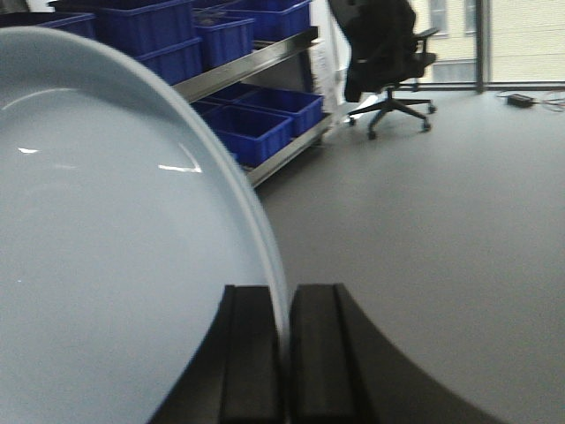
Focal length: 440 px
Guess how far the pale bluish-white plate near <107, 238> is from the lens. Round it. 16 cm
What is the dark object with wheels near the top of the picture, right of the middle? It is an office chair on a wheeled base.
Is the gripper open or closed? The gripper looks closed, with its dark fingers pinched together at an object's edge.
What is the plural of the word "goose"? Geese
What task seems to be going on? The gripper seems to be holding or moving a pale, round, plate-like object by its rim.
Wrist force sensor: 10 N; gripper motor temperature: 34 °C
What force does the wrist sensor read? 10 N
camera-to-pixel <145, 123> minus camera-to-pixel <304, 408>? Round it. 8 cm
Which is nearer in depth, pixel <468, 312> or pixel <102, 325>? Pixel <102, 325>
